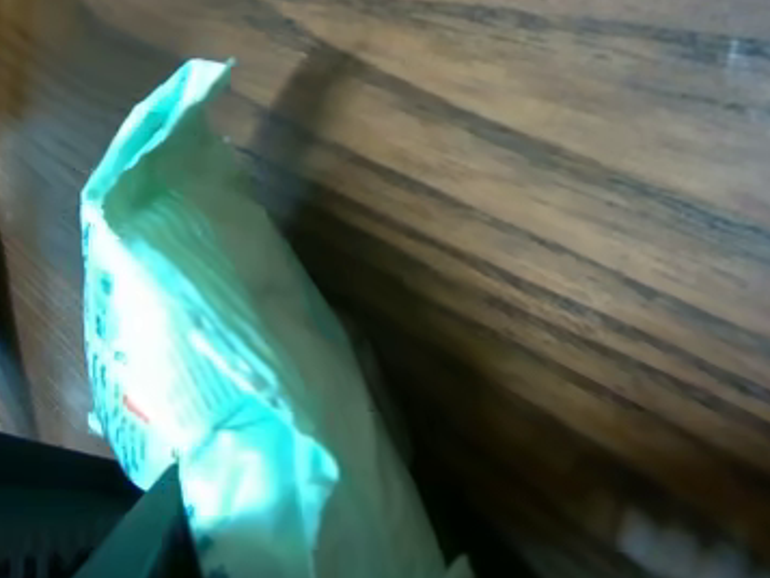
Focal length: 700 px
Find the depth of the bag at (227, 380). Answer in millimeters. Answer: 80mm.
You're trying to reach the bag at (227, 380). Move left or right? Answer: Left.
